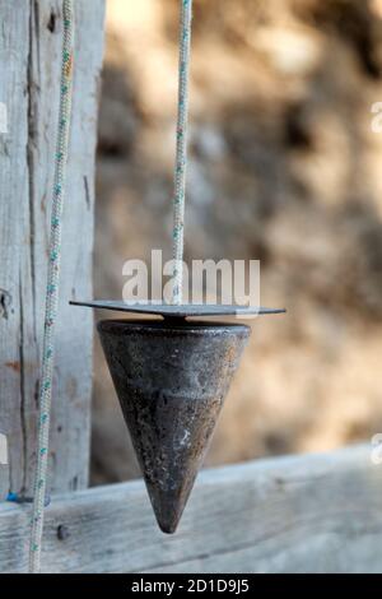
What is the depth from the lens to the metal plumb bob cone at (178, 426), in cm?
71.5
